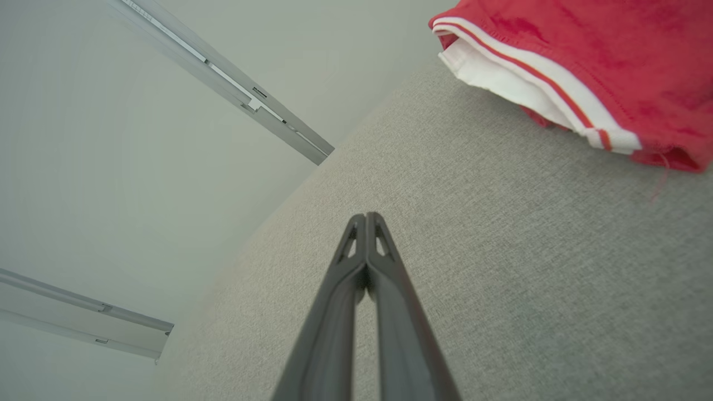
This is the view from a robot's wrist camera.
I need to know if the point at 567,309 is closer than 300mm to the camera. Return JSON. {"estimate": true}
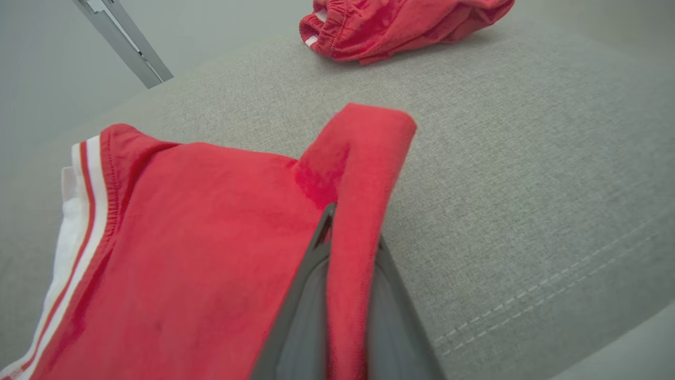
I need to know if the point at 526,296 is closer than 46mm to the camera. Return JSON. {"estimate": false}
